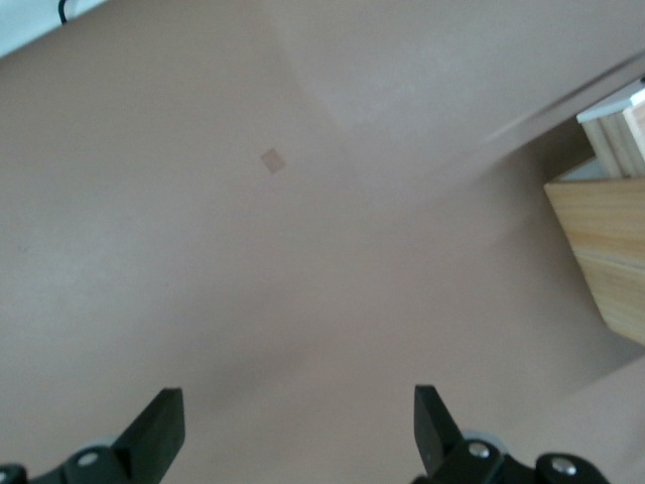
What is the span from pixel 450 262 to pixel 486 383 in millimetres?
203

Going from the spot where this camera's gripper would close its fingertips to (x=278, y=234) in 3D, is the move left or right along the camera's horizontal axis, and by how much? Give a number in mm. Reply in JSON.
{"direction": "left", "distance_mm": 57}

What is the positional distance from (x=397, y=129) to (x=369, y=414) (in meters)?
0.43

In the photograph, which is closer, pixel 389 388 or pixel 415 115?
pixel 415 115

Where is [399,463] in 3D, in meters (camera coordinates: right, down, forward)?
(0.117, 0.344, 0.615)

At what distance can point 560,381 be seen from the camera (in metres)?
0.61

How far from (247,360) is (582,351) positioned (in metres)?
0.52

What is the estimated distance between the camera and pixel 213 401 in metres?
0.59

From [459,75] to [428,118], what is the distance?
0.235 feet

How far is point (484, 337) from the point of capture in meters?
0.59

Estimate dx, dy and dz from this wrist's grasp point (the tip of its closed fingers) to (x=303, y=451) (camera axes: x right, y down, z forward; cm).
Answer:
(-2.4, 25.7, 44.2)

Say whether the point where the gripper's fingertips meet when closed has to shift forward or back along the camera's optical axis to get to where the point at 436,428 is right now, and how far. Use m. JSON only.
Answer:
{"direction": "back", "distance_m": 0.047}

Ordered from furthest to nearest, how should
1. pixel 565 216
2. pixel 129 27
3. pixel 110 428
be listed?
pixel 110 428 > pixel 565 216 > pixel 129 27

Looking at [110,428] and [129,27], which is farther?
[110,428]

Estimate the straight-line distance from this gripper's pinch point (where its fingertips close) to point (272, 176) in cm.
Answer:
41.8

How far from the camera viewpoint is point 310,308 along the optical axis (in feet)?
1.89

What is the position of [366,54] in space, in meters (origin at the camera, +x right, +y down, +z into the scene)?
(0.055, -0.261, 0.529)

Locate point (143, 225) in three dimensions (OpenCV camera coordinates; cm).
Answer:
(-25.6, -3.0, 54.6)

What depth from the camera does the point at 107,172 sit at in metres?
0.53

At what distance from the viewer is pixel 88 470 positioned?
3.89 inches

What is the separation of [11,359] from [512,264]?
2.456 feet

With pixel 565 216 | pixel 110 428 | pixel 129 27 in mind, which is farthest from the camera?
pixel 110 428

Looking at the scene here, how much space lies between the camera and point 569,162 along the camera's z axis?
56.4 cm

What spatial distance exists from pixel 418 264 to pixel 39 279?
544 mm

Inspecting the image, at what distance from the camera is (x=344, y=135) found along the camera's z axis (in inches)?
21.36

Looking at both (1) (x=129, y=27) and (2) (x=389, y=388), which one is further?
(2) (x=389, y=388)

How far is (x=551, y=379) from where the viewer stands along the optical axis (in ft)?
2.00
